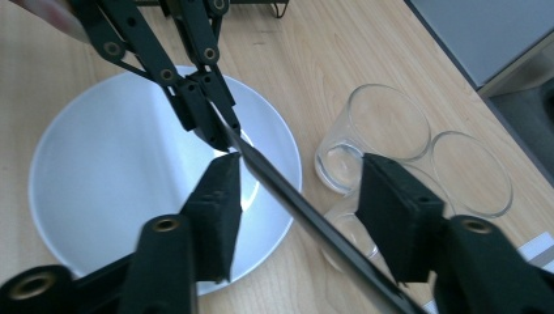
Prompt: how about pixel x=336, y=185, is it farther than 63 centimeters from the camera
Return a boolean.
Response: False

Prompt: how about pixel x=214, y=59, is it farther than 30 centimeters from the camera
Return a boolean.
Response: False

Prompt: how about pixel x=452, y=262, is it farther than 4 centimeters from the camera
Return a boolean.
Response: True

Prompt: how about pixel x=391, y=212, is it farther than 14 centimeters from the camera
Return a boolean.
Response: False

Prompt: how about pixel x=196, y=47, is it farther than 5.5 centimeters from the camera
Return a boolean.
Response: True

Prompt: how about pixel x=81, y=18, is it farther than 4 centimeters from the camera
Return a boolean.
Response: True

